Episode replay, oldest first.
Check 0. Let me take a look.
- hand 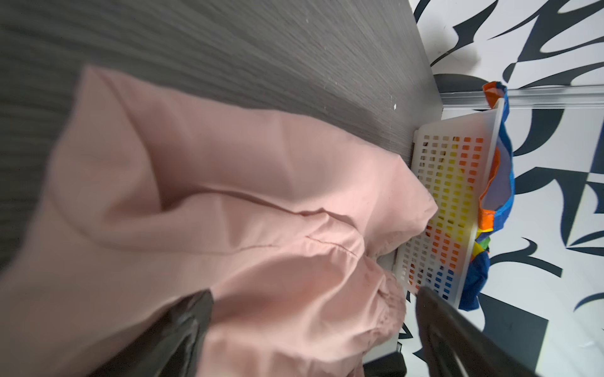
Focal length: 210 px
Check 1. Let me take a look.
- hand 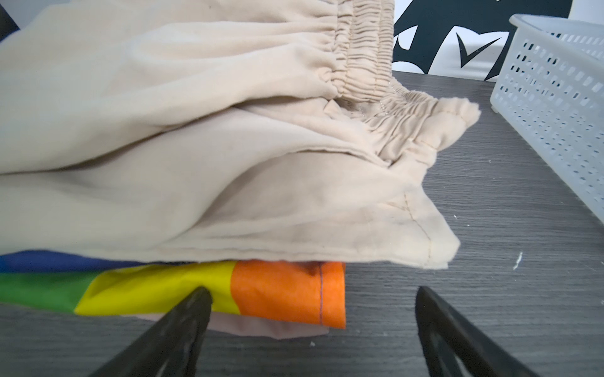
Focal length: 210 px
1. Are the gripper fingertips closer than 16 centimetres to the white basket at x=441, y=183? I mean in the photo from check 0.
no
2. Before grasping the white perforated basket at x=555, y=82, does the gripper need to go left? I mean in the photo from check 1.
no
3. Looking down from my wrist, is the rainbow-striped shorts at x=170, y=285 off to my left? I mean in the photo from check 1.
yes
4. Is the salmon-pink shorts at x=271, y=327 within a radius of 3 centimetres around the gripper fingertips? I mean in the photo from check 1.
no
